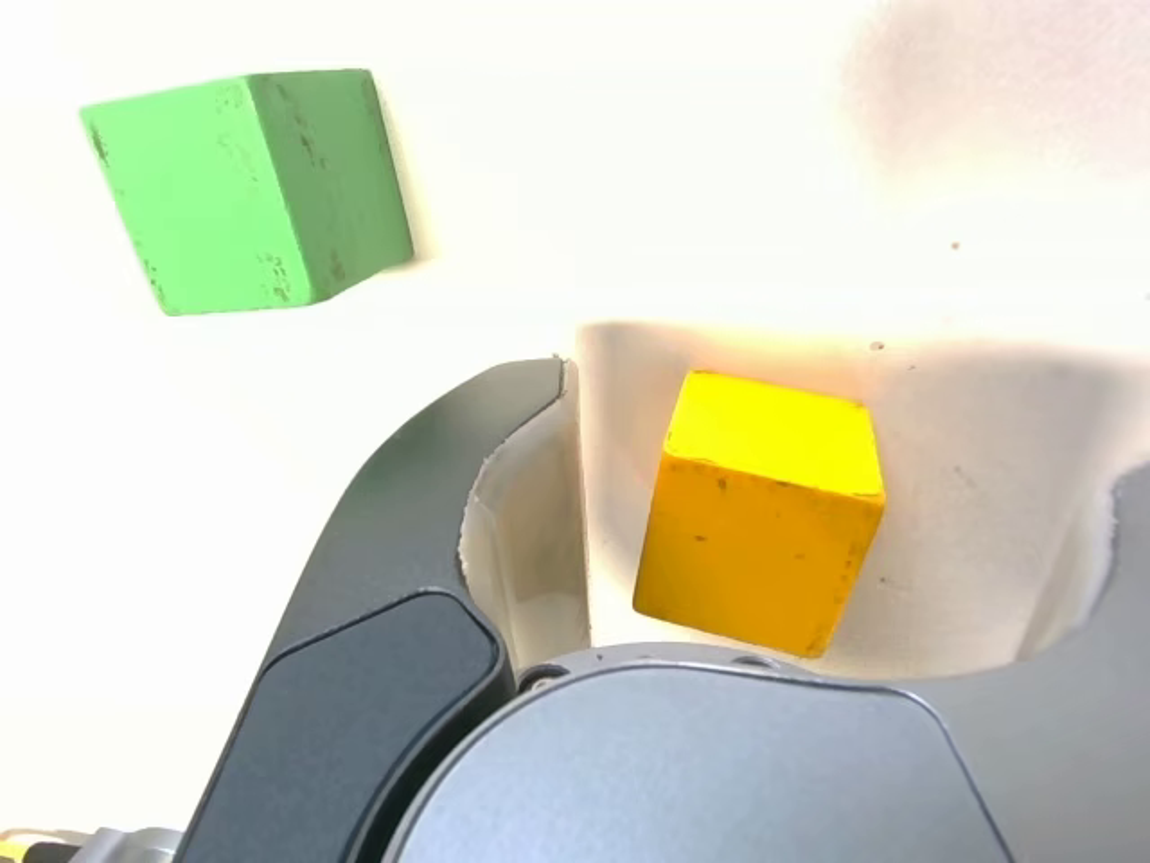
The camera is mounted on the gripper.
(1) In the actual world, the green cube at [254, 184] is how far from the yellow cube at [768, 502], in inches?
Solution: 4.2
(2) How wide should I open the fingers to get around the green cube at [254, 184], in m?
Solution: 0.055
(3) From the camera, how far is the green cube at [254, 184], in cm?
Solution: 12.4
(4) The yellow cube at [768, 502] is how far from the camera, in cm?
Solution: 11.7
